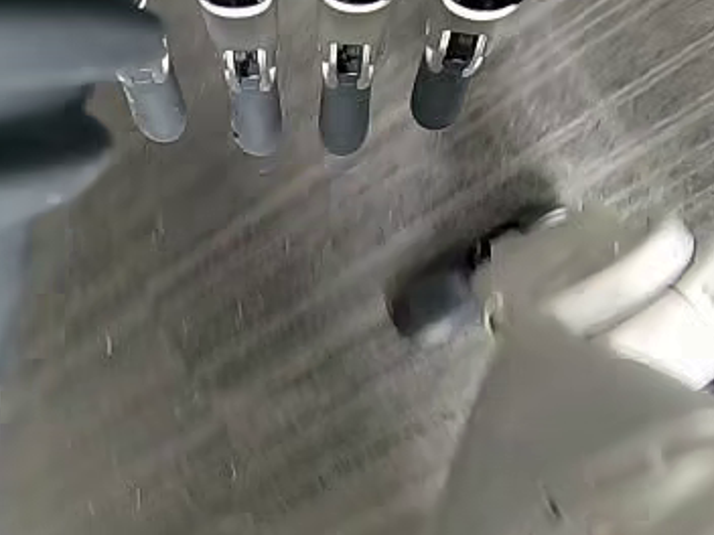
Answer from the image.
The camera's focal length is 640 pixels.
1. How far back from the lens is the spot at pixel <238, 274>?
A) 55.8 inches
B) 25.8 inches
B
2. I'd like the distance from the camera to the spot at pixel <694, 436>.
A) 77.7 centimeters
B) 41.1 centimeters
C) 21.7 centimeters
C
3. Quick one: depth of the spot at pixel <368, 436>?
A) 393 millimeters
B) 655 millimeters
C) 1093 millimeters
B
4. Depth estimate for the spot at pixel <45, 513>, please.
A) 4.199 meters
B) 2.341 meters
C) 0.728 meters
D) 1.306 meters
C
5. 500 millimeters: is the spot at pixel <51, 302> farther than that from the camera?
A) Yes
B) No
A
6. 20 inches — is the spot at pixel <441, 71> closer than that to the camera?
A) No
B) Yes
B
